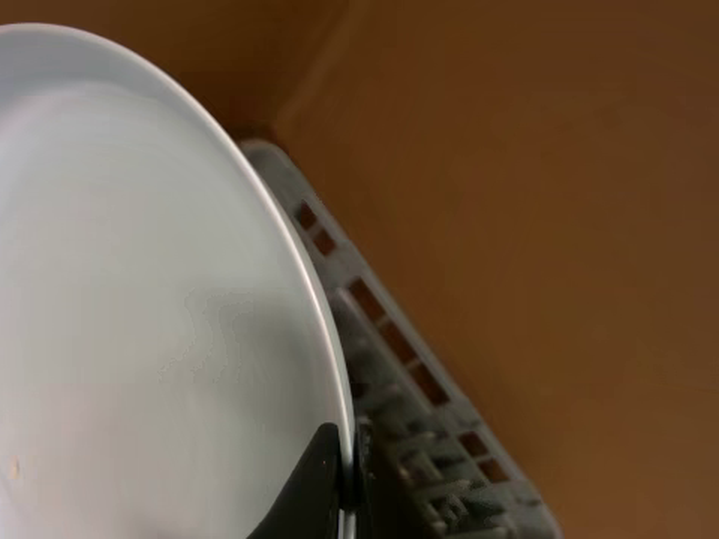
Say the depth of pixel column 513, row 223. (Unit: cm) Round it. 48 cm
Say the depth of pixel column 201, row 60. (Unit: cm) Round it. 50 cm
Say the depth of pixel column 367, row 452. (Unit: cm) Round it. 8 cm
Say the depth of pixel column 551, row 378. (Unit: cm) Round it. 48 cm
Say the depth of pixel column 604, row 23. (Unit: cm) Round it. 39 cm
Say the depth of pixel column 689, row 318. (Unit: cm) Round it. 40 cm
